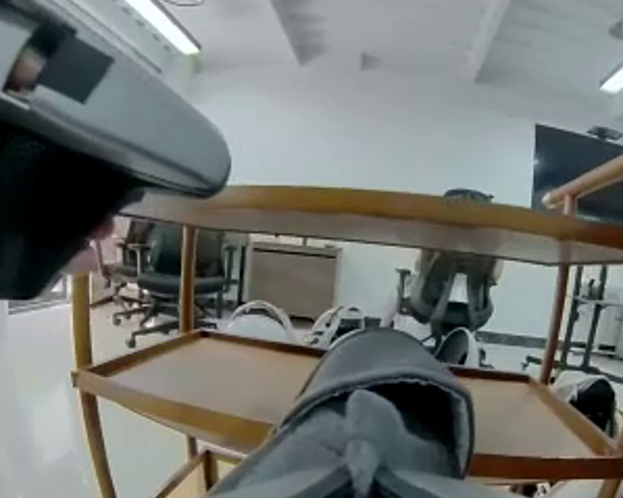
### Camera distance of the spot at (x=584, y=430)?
About 0.23 m

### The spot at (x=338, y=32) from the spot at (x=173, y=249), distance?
About 2.49 m

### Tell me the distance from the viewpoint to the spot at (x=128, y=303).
About 2.78 m

